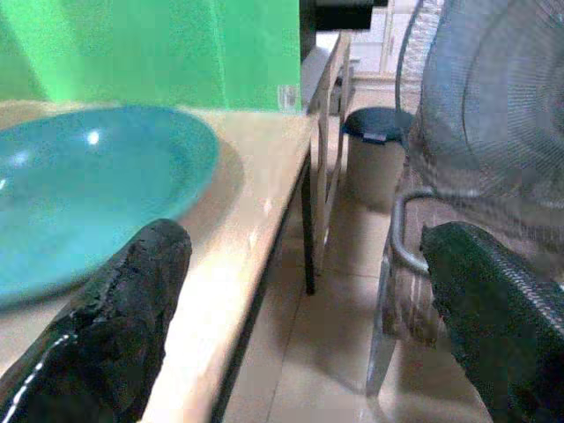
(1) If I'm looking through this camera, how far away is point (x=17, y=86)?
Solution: about 0.462 meters
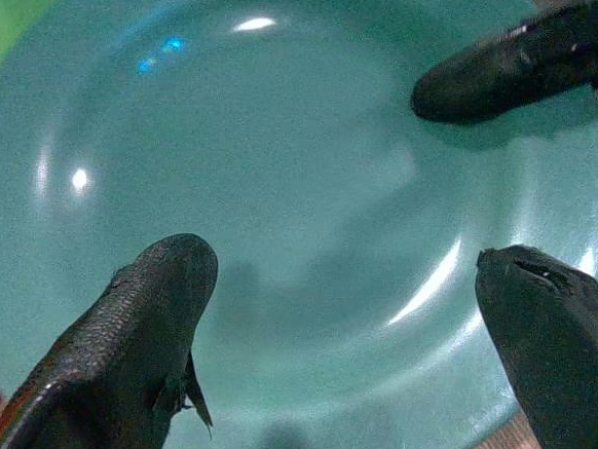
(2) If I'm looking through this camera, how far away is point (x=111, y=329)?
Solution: about 0.064 meters
